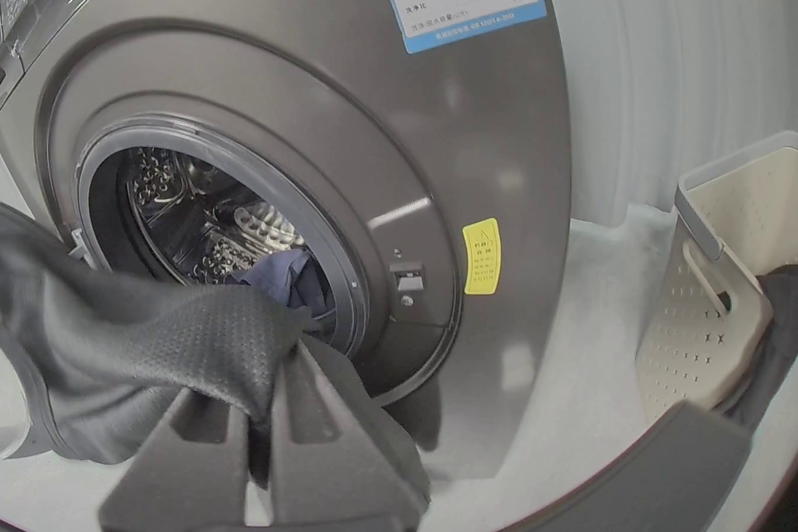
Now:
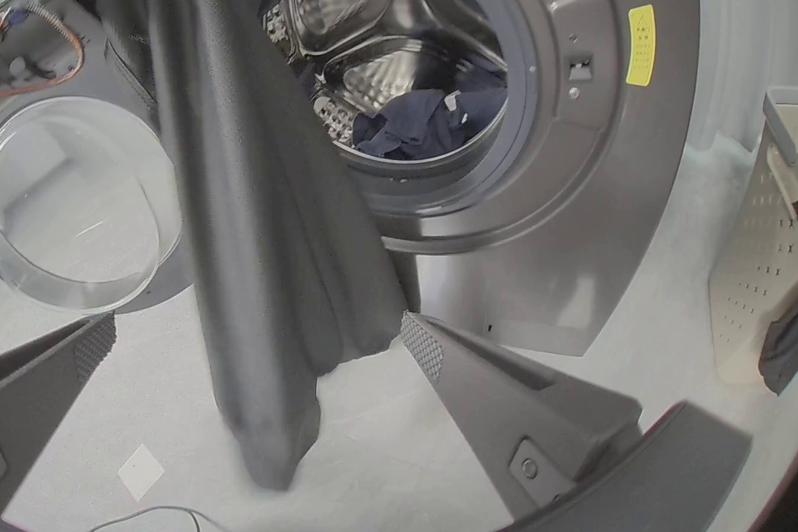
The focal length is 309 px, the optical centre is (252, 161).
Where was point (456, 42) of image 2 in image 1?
hidden
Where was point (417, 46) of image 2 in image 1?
hidden
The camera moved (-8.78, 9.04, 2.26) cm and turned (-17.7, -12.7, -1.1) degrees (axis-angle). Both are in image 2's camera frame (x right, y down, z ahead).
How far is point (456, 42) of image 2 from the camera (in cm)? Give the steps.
Same point in image 1: hidden, so can't triangulate
Depth by eye ≈ 43.1 cm
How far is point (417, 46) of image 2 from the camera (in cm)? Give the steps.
Same point in image 1: hidden, so can't triangulate
Depth by eye ≈ 48.1 cm
